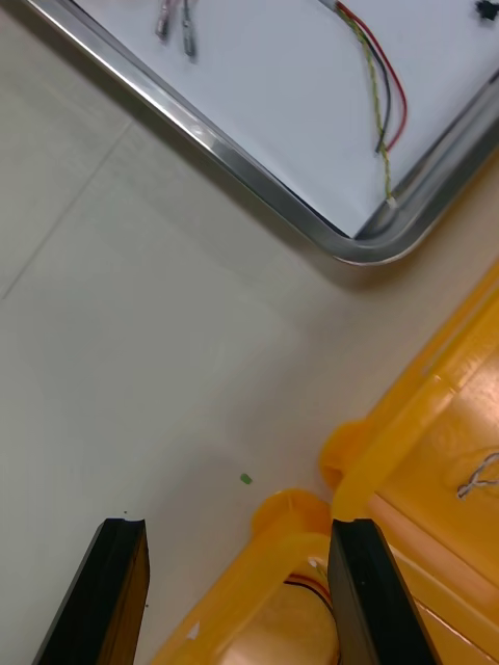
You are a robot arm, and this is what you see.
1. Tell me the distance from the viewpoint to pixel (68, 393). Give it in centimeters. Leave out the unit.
25.5
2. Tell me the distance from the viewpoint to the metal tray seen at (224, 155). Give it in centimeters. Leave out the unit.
24.3
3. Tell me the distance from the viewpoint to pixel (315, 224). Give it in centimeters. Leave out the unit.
24.4
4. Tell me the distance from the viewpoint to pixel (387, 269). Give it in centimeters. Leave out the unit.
25.5
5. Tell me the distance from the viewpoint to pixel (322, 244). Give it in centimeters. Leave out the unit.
24.4
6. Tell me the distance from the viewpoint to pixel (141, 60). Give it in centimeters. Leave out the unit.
24.2
